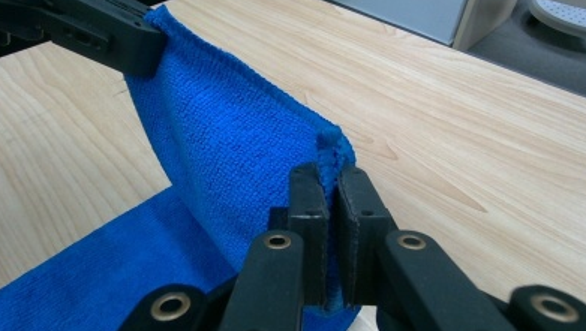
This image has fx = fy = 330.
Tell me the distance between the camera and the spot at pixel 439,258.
Estimated at 6.1 centimeters.
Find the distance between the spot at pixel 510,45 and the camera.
Around 146.2 centimeters.
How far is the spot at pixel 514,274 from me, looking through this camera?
19.1 centimeters.
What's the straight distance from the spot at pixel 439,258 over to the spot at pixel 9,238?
I get 27.1 centimeters.
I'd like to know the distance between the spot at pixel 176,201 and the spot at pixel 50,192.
My estimate is 10.0 centimeters.
